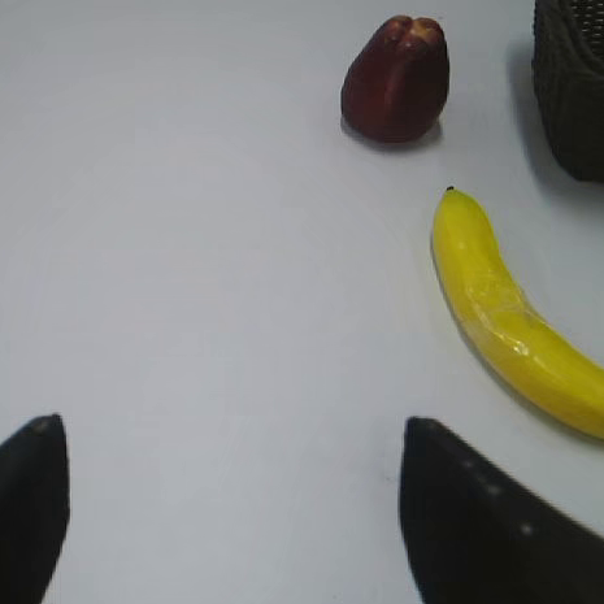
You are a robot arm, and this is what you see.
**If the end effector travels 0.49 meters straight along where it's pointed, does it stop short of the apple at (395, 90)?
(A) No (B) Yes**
(A) No

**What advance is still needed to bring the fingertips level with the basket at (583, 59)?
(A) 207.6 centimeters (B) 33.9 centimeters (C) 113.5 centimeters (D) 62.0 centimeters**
(B) 33.9 centimeters

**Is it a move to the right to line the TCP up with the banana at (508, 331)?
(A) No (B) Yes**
(B) Yes

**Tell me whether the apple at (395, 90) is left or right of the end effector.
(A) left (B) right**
(B) right

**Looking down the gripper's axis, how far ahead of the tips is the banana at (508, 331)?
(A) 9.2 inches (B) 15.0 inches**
(A) 9.2 inches

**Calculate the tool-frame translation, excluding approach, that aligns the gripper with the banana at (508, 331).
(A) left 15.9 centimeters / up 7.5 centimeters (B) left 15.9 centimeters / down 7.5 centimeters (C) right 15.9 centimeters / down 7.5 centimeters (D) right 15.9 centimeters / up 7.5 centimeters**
(C) right 15.9 centimeters / down 7.5 centimeters

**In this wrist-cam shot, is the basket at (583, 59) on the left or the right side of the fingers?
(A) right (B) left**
(A) right

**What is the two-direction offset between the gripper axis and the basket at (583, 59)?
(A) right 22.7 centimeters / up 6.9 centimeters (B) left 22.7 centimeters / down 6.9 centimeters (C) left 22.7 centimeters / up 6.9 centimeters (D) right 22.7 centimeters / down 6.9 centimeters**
(A) right 22.7 centimeters / up 6.9 centimeters

